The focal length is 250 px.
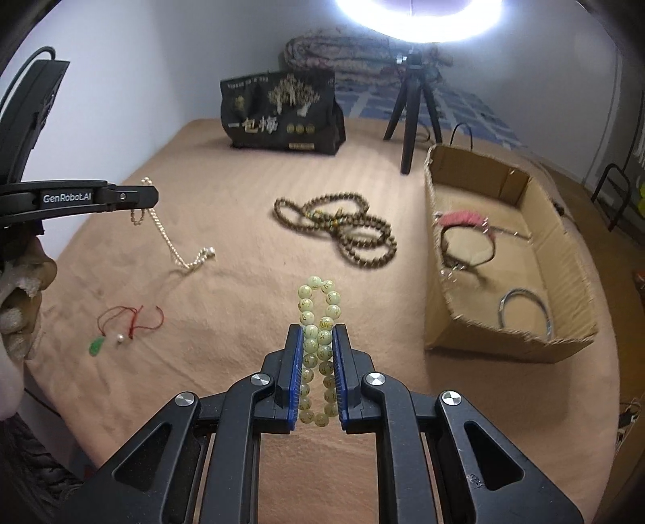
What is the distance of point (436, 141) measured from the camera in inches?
14.48

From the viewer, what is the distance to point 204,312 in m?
0.219

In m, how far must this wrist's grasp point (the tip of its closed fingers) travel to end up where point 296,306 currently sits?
0.089

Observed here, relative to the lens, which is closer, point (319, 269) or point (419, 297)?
point (419, 297)

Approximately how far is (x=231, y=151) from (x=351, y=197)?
0.289m

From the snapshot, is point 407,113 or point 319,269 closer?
point 319,269

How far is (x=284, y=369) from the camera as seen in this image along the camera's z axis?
3.23 inches

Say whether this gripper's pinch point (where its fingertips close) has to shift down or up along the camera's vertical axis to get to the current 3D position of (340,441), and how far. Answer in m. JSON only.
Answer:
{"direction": "down", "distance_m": 0.087}

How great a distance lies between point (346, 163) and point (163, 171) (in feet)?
1.246

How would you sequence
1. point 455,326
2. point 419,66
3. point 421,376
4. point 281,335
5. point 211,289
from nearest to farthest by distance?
point 455,326
point 421,376
point 281,335
point 211,289
point 419,66

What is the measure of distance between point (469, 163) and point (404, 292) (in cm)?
22.1

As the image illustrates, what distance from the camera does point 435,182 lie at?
31.2 cm

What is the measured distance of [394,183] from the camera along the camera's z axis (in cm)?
32.8

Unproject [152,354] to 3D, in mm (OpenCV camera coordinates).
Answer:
(-162, 85, 193)

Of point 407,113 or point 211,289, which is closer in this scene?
point 211,289

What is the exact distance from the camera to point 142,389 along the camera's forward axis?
17.0 centimetres

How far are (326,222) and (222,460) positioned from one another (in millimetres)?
251

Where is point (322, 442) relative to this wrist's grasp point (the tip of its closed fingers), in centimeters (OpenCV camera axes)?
(0.3, 8.8, 1.6)

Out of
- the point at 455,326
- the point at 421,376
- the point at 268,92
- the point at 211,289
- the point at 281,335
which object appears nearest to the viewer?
the point at 455,326

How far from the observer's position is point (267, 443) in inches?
5.75

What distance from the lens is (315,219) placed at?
27.8 centimetres

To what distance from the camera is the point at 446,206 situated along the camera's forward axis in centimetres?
27.8

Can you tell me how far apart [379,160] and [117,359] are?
45.9cm

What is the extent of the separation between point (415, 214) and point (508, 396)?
8.97 inches

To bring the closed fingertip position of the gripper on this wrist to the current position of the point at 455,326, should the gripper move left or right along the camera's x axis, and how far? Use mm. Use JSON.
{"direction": "right", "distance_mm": 86}

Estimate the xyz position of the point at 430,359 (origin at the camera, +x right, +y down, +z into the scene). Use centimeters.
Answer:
(9.2, 7.4, 17.6)

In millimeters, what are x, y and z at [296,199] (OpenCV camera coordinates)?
(-27, -89, 313)
